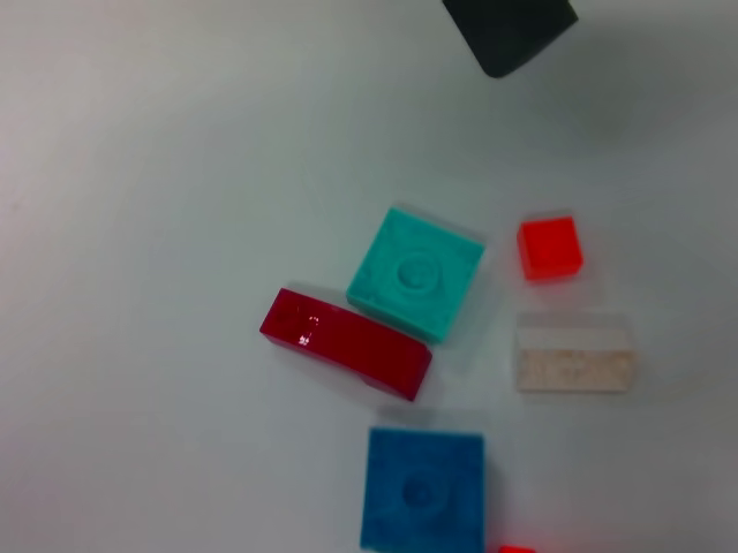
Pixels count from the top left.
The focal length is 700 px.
Q1. How wide is the teal block at (411, 282) from the gripper's point of view?
A1. about 3.1 centimeters

Q2. What's the long dark red block at (390, 362)'s width?
A2. about 1.6 centimeters

Q3. Can you tell how far the teal block at (411, 282) is from the camera?
A3. about 20.6 centimeters

Q4. Judging by the image, how wide do you think the whitish translucent studded block at (582, 354) is?
A4. about 2.2 centimeters

Q5. What is the maximum extent of the long dark red block at (390, 362)?
A5. about 4.9 centimeters

Q6. Measure the whitish translucent studded block at (582, 354) for me, longest side.
A6. about 3.4 centimeters

